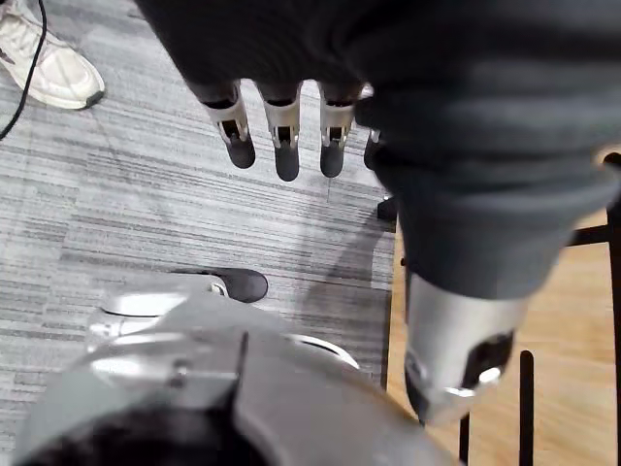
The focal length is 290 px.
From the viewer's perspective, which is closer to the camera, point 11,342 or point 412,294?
point 412,294

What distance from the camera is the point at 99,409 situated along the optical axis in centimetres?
11.1

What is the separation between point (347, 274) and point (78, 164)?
0.55m

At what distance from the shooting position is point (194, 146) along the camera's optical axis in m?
0.58

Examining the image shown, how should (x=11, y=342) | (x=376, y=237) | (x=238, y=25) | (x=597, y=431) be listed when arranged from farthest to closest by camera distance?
(x=376, y=237)
(x=11, y=342)
(x=597, y=431)
(x=238, y=25)

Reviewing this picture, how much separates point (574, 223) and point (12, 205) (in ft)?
2.33

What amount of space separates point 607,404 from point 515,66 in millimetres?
351

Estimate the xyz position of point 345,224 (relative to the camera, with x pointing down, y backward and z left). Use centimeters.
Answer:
(-3.7, -65.8, -6.1)

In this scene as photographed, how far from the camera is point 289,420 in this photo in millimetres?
101

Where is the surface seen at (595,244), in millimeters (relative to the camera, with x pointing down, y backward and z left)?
(3, -282, -267)

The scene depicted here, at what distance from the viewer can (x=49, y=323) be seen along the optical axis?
18.63 inches

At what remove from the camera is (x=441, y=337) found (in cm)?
7.8

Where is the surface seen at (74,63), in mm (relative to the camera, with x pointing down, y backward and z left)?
(-327, -536, 451)

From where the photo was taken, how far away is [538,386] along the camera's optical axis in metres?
0.32

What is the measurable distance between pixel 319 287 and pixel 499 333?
0.55 m

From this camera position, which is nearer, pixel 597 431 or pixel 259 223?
pixel 597 431

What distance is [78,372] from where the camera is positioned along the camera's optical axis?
127mm

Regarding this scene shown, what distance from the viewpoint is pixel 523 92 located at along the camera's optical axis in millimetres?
49

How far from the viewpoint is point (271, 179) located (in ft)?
2.05

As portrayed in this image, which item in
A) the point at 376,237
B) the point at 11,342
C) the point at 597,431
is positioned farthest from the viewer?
the point at 376,237

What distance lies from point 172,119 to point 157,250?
0.855ft

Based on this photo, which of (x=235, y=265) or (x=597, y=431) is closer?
(x=597, y=431)

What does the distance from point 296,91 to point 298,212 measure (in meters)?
0.50
